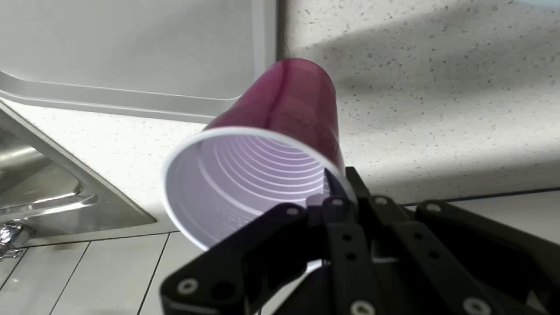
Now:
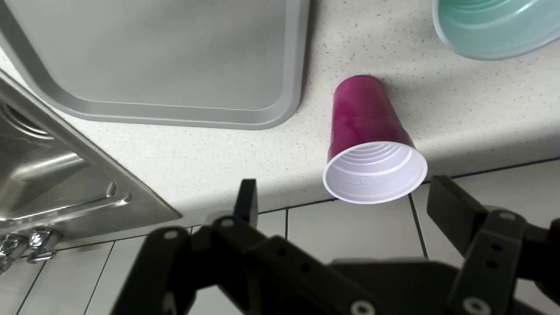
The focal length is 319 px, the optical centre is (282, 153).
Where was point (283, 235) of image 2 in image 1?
hidden
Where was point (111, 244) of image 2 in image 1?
[86, 244]
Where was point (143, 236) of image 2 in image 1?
[120, 238]
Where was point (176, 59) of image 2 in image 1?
[114, 27]
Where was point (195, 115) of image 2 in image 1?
[148, 103]
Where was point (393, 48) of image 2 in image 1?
[403, 18]
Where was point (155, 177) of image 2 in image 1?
[119, 176]
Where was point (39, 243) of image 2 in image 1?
[7, 239]
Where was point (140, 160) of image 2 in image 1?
[98, 155]
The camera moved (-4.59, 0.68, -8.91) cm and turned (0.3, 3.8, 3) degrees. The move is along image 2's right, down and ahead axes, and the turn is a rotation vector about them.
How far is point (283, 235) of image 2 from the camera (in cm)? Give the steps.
Same point in image 1: hidden, so can't triangulate
Depth: about 53.3 cm
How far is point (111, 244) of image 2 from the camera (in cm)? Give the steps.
Same point in image 1: (86, 244)
Lens distortion: small
With the camera's turn undone = (86, 244) rotated by (-0.3, -3.8, -3) degrees = (61, 261)
Shift in x = 61 - 111 = -50 px
Pixels from centre = 61 - 282 = -221 px
Depth = (focal length * move right - pixels from centre * move ahead) / shift = (319 * (-4.59) - (-221) * (-8.91)) / (-50) = (-1464.21 - 1969.11) / (-50) = -3433.32 / (-50) = 68.7 cm
